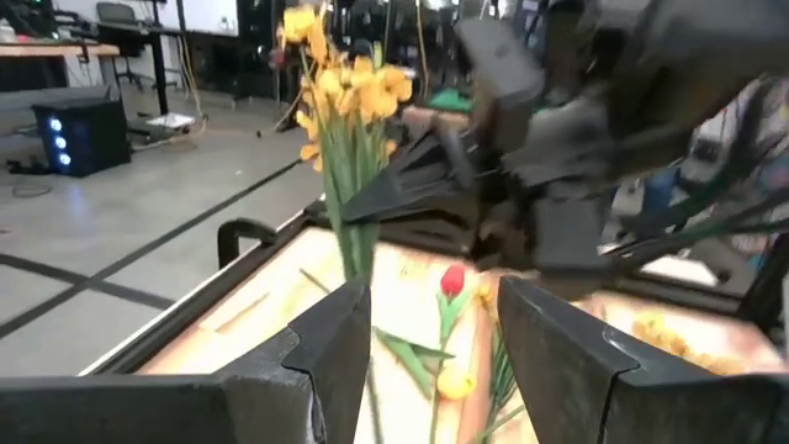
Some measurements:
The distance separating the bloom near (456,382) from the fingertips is 34 cm.
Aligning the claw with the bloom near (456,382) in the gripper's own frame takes 5 cm right and 24 cm down.
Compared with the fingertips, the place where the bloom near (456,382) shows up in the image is lower.
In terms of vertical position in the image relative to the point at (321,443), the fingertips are further up.
